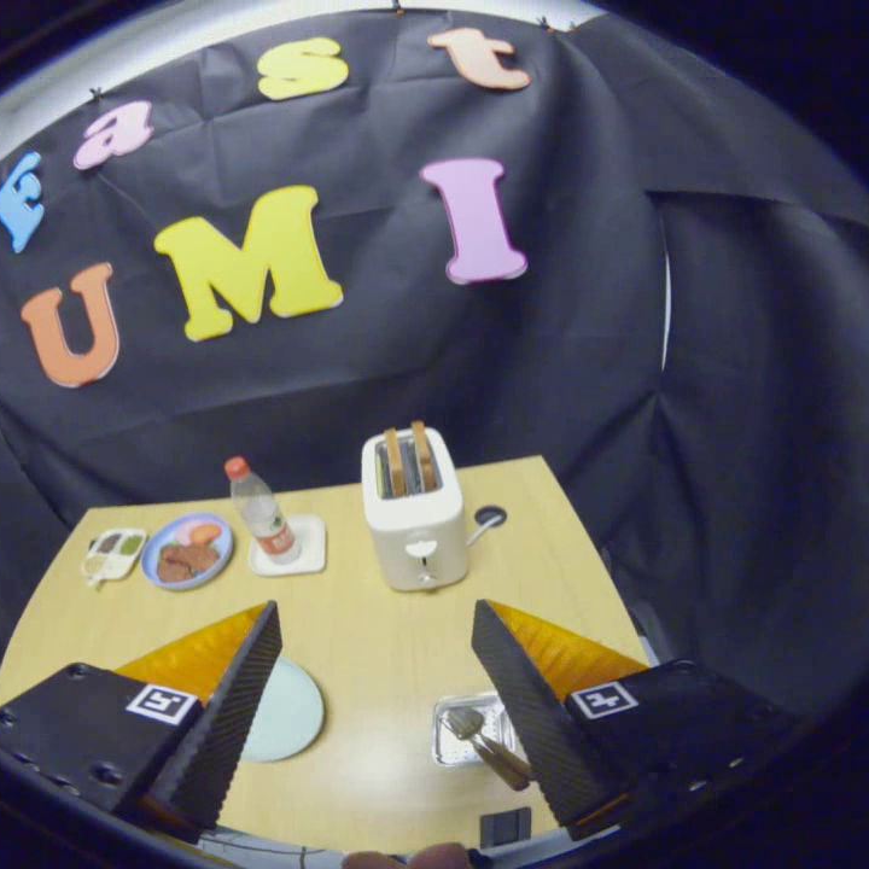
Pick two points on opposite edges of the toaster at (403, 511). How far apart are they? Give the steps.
Real span ≈ 12.0 cm
Edge pixels: (365, 521), (464, 496)
Span in the image = √((464 − 365)² + (521 − 496)²) = 102 px
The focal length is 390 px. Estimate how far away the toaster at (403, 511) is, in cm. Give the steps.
Distance = focal length × real span ÷ span in the image = 390 × 12.0 ÷ 102 = 45.9 cm
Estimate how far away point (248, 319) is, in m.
0.70
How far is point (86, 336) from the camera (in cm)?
67.3
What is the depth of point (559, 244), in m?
0.60
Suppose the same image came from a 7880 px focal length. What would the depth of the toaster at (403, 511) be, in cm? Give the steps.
Distance = focal length × real span ÷ span in the image = 7880 × 12.0 ÷ 102 = 927.1 cm
